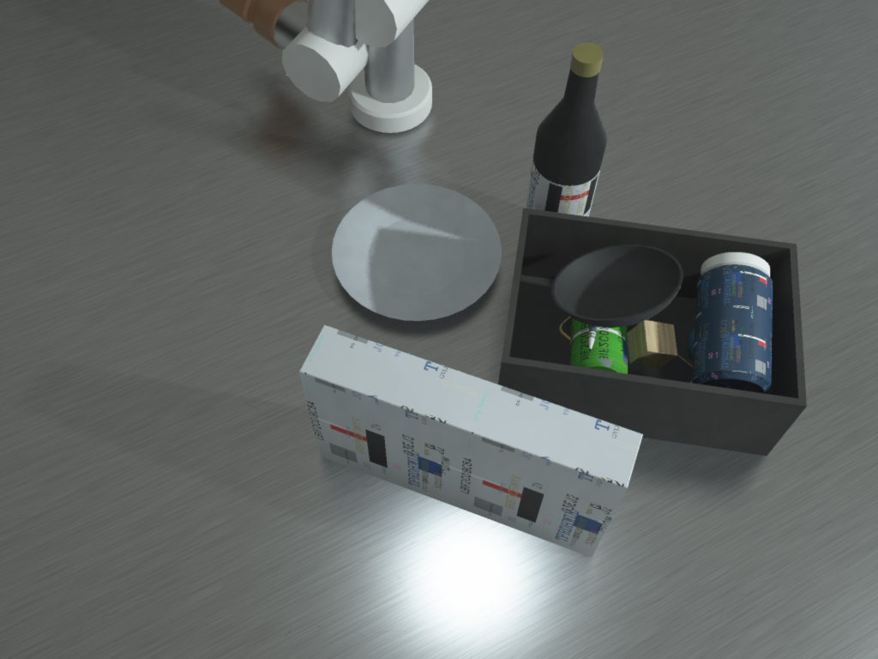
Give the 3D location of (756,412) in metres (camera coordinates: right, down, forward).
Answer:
(0.319, 0.083, 0.893)

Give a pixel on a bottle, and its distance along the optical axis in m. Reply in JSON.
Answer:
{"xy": [570, 142], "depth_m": 0.929}

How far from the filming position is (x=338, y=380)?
797 mm

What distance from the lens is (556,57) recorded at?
1.295 meters

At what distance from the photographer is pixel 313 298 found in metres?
1.071

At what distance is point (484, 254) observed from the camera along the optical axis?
43.01 inches

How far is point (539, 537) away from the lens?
3.008 ft

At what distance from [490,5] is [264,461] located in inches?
31.17

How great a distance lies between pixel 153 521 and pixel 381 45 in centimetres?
61.3

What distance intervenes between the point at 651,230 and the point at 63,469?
2.253 ft

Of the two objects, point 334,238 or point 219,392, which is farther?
point 334,238

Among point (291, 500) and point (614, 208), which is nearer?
point (291, 500)

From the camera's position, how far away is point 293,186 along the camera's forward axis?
3.813 ft

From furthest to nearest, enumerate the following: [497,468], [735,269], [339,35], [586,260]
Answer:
[339,35] → [586,260] → [735,269] → [497,468]

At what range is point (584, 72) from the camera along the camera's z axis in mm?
865

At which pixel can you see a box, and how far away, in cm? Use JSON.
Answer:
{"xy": [467, 440], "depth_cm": 78.8}

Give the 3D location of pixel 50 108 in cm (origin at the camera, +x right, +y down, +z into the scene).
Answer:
(-53.7, -30.5, 123.1)

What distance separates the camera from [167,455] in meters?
0.963

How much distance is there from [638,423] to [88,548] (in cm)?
58.5
